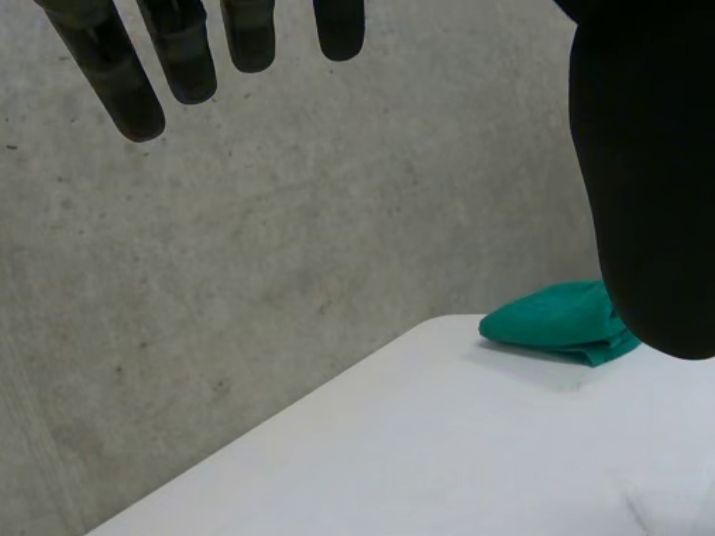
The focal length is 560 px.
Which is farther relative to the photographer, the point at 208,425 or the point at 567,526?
the point at 208,425

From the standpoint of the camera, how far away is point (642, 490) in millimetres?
411

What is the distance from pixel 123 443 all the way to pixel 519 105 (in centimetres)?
111.8

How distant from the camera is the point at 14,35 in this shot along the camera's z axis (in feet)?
1.975

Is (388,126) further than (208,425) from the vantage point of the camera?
Yes

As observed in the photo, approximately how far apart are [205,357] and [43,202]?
268mm

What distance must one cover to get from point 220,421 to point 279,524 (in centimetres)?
25.3

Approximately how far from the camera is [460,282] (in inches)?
43.59

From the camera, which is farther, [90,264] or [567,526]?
[90,264]

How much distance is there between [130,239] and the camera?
671 millimetres

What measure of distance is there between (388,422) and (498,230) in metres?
0.680

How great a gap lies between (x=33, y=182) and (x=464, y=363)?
570 mm

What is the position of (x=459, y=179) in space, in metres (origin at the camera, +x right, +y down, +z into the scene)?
(0.208, -0.180, 1.131)

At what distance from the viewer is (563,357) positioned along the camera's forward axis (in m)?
0.670

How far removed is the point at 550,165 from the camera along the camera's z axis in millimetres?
1400

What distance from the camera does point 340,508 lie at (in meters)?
0.504

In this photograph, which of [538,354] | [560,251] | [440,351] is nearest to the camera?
[538,354]

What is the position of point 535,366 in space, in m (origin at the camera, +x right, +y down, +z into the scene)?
(0.216, 0.119, 0.674)

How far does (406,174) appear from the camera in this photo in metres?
1.024

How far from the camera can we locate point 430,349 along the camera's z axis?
0.857 metres

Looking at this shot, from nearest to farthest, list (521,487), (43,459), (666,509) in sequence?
(666,509) → (521,487) → (43,459)

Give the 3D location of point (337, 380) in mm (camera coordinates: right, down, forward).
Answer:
(-30, 172, 853)

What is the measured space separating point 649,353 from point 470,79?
76.5 cm
